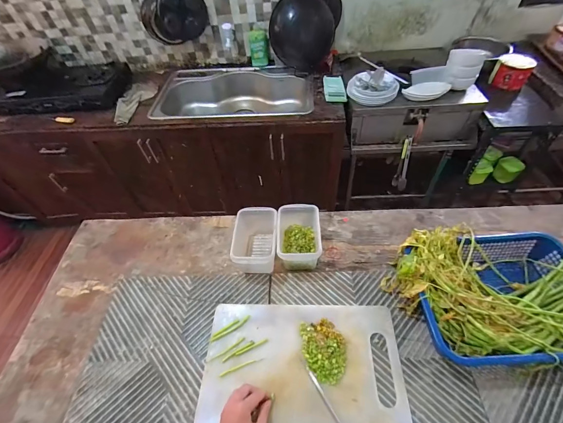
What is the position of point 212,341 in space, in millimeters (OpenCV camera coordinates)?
(-152, 285, 624)

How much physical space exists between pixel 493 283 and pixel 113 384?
34.11 inches

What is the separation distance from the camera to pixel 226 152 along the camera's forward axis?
1.496m

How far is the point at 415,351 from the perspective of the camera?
586 millimetres

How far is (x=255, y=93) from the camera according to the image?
1.741m

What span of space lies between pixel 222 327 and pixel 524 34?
6.569ft

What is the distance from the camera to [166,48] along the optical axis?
158.3cm

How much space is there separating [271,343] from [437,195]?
1.402 meters

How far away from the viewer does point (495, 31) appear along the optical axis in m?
1.462

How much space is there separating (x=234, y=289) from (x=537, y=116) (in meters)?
1.474

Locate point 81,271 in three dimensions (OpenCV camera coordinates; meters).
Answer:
(-0.571, 0.171, 0.809)

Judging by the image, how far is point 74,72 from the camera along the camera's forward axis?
5.531ft

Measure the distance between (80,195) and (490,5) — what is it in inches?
98.02

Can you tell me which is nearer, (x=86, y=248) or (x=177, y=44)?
(x=86, y=248)

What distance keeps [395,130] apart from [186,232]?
106.1 centimetres

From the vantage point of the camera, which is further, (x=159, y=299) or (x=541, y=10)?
(x=541, y=10)

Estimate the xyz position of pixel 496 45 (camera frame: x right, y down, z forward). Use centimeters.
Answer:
(104.4, -80.5, 137.9)

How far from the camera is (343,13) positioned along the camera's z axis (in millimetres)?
1502

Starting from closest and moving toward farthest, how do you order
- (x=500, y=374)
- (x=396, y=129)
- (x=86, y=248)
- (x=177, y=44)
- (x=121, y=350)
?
(x=500, y=374), (x=121, y=350), (x=86, y=248), (x=396, y=129), (x=177, y=44)

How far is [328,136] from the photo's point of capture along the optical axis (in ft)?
4.374

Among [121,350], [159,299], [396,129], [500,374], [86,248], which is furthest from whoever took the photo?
[396,129]

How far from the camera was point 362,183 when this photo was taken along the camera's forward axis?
1896 mm

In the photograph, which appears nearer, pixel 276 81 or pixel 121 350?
pixel 121 350
